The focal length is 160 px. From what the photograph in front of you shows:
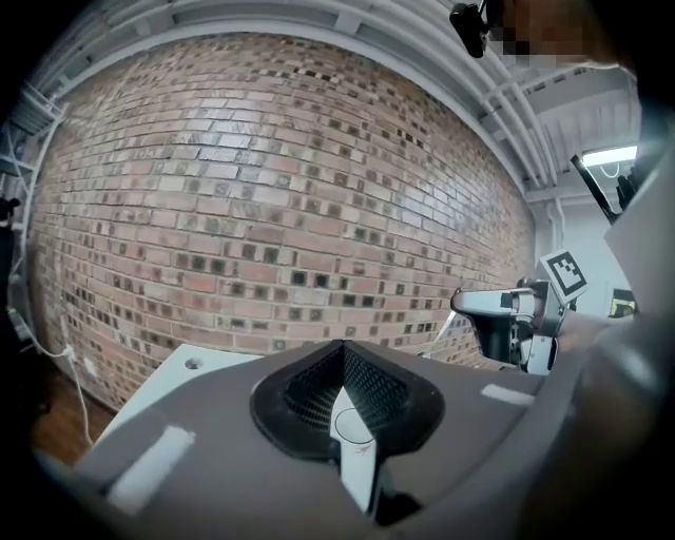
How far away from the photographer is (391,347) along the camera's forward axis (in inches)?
25.43

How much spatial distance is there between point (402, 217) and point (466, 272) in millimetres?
570

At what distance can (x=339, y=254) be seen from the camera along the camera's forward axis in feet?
1.771

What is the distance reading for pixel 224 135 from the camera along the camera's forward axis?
38.0 centimetres

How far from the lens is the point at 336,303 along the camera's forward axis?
0.551 meters

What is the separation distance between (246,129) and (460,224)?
1079 mm

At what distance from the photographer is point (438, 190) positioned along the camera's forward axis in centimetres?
67.7

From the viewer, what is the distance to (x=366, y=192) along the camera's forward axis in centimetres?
55.6

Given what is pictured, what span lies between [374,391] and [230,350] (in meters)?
0.582

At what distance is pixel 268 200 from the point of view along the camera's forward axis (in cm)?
45.5

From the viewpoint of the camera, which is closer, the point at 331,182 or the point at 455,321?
the point at 331,182

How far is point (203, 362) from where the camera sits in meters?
0.350

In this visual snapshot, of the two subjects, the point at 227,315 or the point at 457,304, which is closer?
the point at 457,304

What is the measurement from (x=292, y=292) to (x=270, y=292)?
0.071 metres

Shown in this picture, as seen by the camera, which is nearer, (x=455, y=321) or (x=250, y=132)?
(x=250, y=132)

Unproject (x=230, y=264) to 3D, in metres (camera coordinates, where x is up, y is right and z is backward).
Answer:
(0.007, -0.334, -0.433)

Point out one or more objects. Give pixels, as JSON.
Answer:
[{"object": "cup", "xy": [354, 424]}]

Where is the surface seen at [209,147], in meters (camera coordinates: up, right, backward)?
(0.404, -0.438, -0.369)
